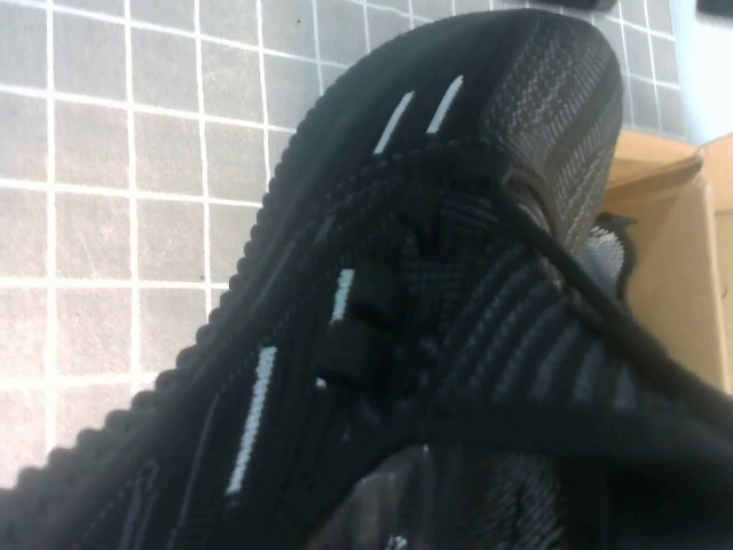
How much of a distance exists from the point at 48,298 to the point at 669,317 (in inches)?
13.93

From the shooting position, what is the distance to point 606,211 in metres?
0.454

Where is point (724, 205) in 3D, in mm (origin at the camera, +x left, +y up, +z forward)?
(-244, 51, 461)

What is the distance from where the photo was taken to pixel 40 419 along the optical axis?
32.4 cm

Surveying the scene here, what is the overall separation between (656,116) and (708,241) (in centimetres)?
26.5

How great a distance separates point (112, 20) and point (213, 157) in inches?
3.46

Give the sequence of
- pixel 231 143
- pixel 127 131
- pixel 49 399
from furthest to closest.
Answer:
pixel 231 143 > pixel 127 131 > pixel 49 399

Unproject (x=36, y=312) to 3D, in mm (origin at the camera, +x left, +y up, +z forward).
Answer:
(152, -14, 330)

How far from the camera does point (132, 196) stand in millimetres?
363

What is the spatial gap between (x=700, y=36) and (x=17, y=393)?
629 mm

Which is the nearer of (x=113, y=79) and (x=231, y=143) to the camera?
(x=113, y=79)

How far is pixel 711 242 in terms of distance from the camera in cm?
41.8

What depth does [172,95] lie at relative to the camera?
384 millimetres

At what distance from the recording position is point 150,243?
365 millimetres

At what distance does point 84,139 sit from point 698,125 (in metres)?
0.536

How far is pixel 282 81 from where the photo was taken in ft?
1.395

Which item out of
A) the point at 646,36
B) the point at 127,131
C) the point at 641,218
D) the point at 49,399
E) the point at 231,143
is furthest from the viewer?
the point at 646,36

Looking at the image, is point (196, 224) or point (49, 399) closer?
point (49, 399)

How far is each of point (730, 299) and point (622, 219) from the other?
108 millimetres

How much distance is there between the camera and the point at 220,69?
40.3 cm

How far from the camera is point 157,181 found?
37.2cm

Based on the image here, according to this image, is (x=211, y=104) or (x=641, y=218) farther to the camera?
(x=641, y=218)

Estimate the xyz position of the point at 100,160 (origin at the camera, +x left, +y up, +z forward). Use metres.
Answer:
(0.132, 0.063, 0.357)
